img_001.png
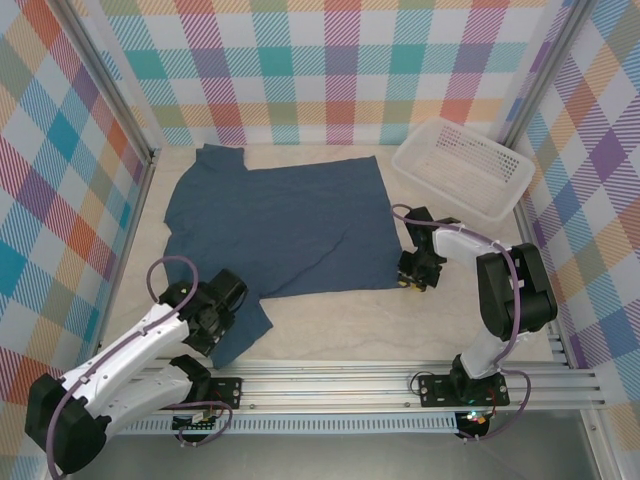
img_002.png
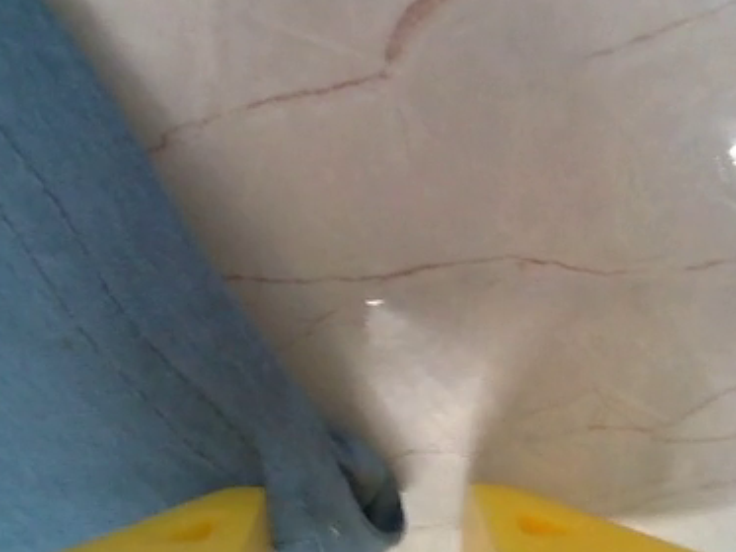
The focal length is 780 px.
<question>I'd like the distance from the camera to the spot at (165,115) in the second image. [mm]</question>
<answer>72 millimetres</answer>
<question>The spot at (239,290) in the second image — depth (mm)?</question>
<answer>82 millimetres</answer>
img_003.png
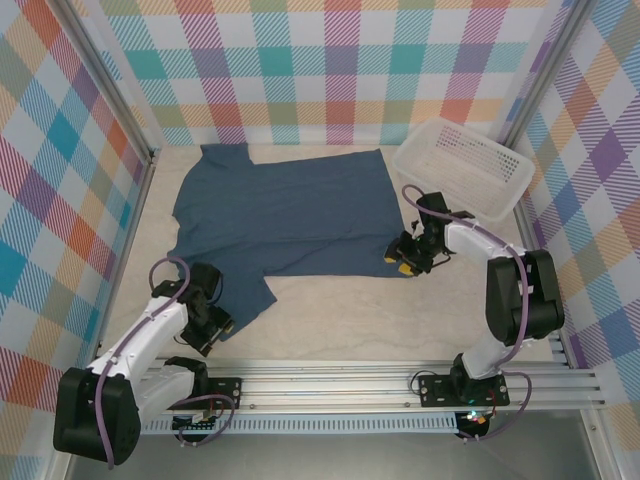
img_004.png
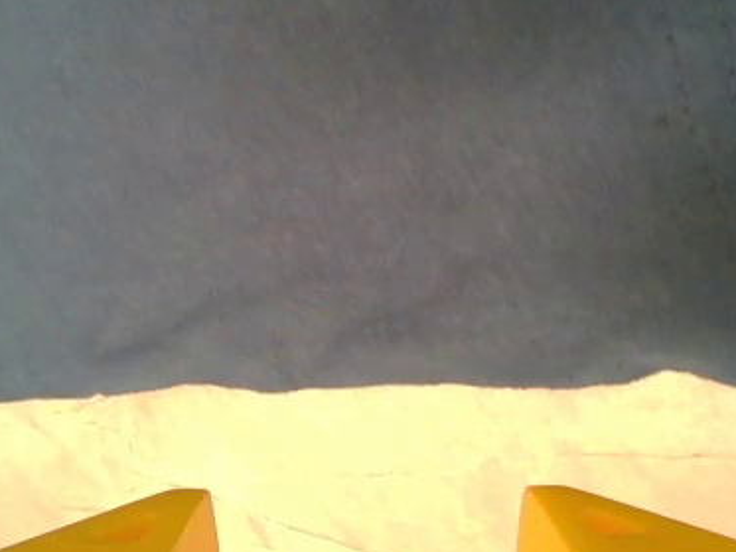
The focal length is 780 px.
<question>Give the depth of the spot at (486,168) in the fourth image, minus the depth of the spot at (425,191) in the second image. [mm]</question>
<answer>39 millimetres</answer>
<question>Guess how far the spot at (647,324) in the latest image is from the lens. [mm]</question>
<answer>114 millimetres</answer>
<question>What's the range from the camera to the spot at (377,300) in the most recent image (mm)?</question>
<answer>136 millimetres</answer>
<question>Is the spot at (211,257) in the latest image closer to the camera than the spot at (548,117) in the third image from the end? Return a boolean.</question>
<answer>false</answer>
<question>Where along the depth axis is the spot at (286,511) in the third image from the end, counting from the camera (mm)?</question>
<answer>90 millimetres</answer>
